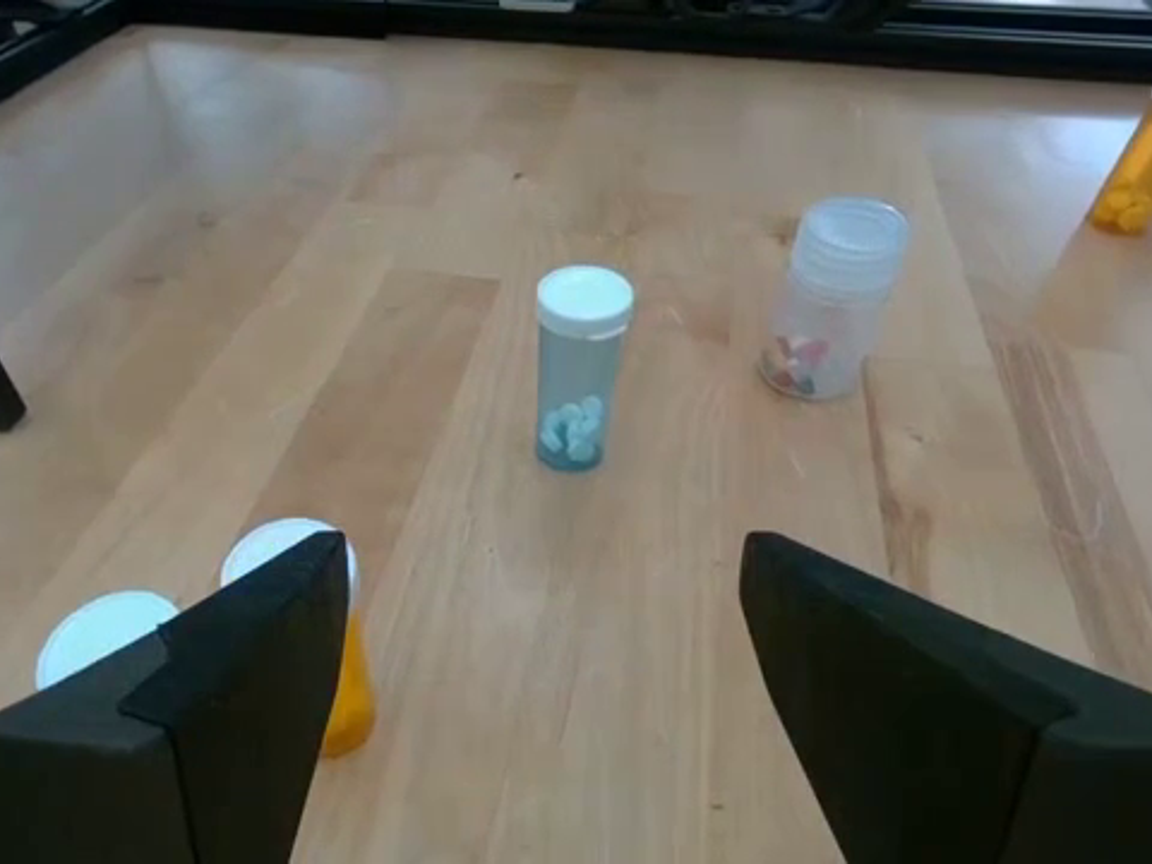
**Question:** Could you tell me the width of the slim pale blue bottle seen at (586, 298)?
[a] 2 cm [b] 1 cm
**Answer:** a

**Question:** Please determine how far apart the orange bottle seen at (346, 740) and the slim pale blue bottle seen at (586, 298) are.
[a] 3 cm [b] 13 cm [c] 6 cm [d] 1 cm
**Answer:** b

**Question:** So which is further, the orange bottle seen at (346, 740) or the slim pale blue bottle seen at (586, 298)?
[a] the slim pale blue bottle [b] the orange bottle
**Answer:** a

